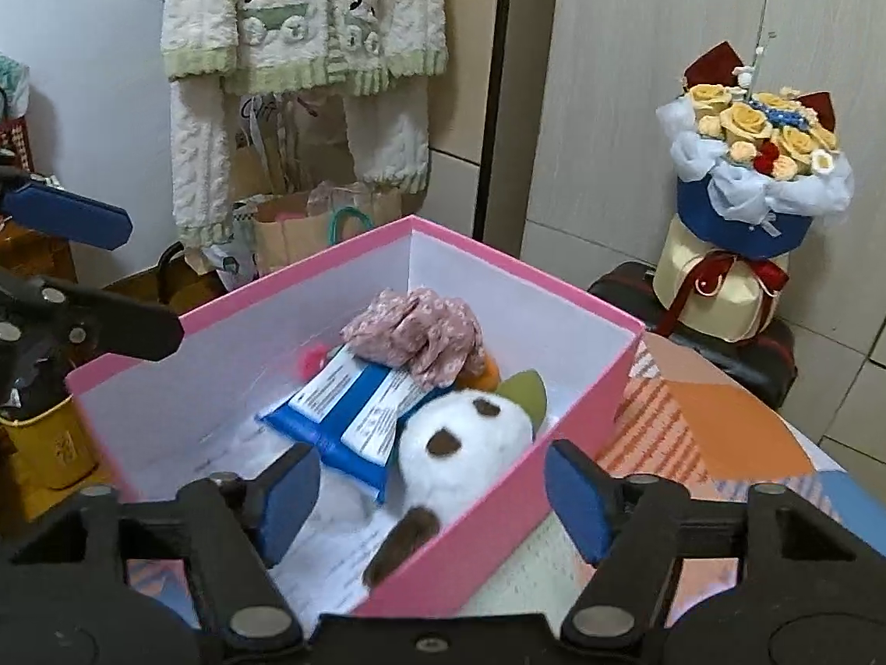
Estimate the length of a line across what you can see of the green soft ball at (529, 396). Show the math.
Physical size ~ 3.5 cm
Edges: (510, 376), (546, 413)
Apparent size = sqrt((546 - 510)**2 + (413 - 376)**2) = 52 px
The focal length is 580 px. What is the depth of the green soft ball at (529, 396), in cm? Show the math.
Distance = focal length * physical size / apparent size = 580 * 3.5 / 52 = 39.0 cm
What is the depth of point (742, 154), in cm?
58.5
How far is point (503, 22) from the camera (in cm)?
73.0
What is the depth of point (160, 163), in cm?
149.1
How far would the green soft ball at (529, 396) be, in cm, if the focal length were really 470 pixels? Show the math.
Distance = focal length * physical size / apparent size = 470 * 3.5 / 52 = 31.6 cm
